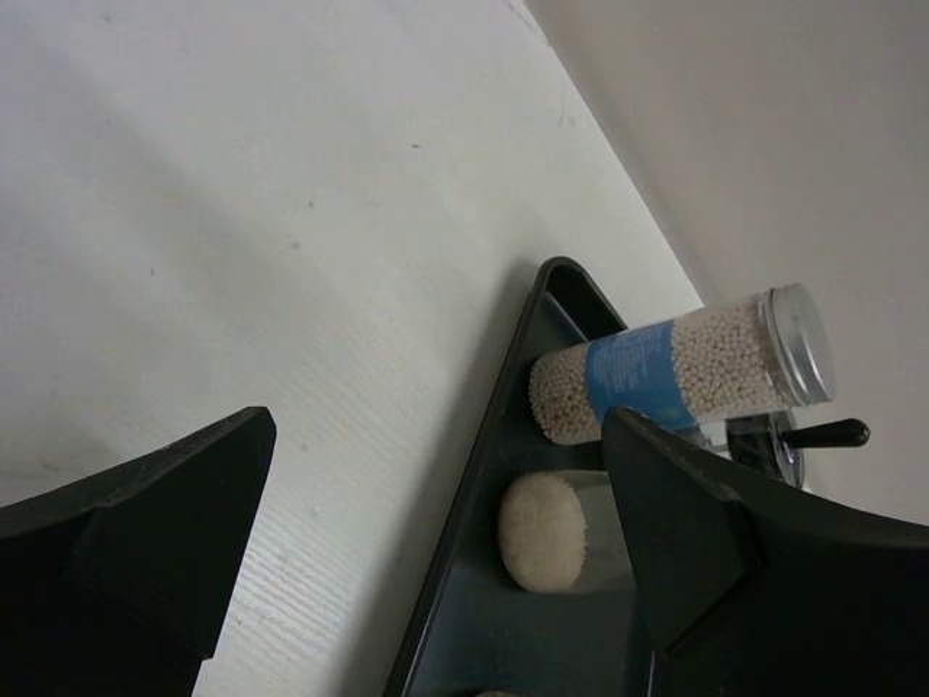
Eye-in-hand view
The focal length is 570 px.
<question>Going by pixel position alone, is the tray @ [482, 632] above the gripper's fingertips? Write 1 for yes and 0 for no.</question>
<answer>0</answer>
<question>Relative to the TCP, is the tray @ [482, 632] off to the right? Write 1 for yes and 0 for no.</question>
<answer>1</answer>
